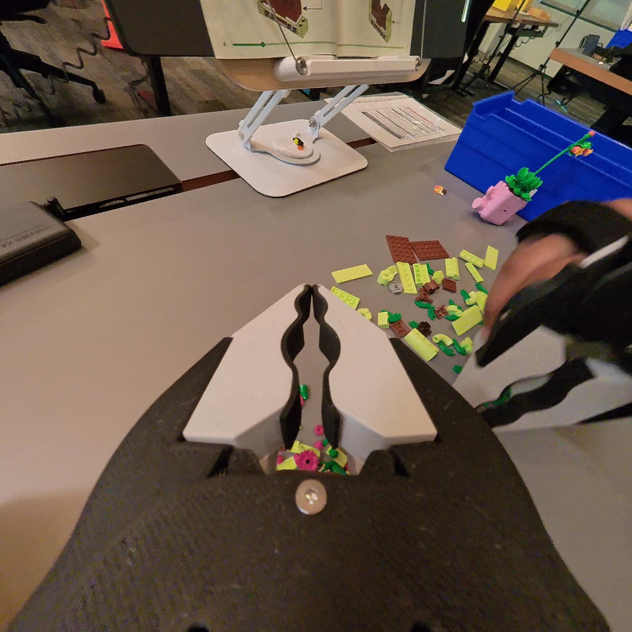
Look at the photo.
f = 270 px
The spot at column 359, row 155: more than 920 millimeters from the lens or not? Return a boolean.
false

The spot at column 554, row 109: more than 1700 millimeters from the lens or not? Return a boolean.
true

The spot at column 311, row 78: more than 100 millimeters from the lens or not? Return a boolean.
true

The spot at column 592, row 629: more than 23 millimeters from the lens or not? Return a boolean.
true

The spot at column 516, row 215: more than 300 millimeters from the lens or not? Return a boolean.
true

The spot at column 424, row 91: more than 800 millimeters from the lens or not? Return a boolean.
true

